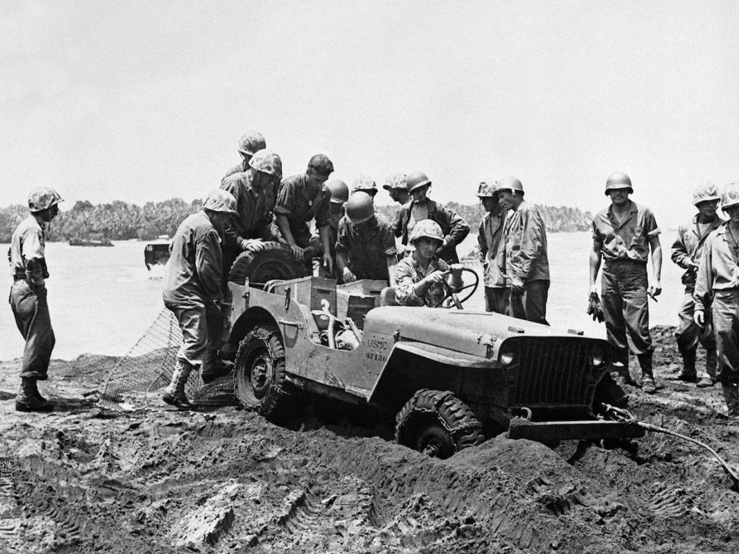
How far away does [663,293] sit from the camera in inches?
710

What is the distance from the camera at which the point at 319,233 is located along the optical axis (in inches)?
362

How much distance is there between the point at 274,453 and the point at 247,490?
3.87 ft

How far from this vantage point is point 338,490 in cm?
561

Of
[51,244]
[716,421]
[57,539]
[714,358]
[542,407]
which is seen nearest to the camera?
[57,539]

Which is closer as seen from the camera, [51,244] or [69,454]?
[69,454]

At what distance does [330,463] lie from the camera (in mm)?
6347

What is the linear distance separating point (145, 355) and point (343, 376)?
531 centimetres

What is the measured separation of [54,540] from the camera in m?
4.67

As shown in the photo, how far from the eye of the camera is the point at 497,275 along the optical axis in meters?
9.17

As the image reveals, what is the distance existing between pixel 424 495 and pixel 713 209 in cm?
604

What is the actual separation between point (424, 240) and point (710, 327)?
14.3 feet

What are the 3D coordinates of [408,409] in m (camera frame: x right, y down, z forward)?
(0.27, 0.92, 5.95)

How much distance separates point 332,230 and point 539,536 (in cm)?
581

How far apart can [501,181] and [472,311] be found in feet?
9.69

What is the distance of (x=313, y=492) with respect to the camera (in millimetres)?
5562

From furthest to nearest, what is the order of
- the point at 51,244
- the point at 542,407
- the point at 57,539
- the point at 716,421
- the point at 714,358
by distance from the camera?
1. the point at 51,244
2. the point at 714,358
3. the point at 716,421
4. the point at 542,407
5. the point at 57,539

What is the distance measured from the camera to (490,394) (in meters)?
5.83

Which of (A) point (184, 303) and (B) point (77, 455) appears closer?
(B) point (77, 455)

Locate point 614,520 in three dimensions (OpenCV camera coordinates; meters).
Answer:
(1.35, 1.34, 4.74)

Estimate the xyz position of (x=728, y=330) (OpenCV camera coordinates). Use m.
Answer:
(3.08, 0.46, 7.37)

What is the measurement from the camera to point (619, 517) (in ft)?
15.7
